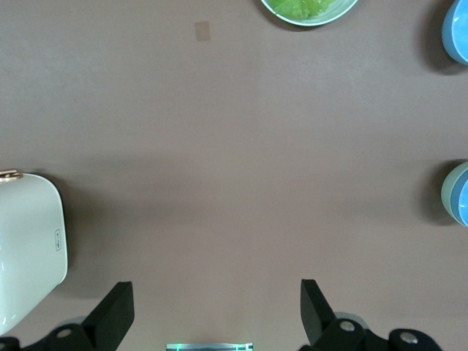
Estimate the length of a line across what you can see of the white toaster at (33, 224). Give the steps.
True size: about 22.8 cm
Edges: (33, 175), (33, 308)
Size in pixels = 308 - 175 = 133 px
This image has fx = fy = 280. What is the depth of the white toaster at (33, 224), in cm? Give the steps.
Distance from the camera = focal length * true size / size in pixels = 280 * 22.8 / 133 = 48.0 cm
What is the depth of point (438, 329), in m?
0.637
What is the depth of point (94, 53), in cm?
47.4
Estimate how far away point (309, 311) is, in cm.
13.0
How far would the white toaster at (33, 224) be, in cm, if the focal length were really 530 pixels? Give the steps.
Distance from the camera = focal length * true size / size in pixels = 530 * 22.8 / 133 = 90.9 cm
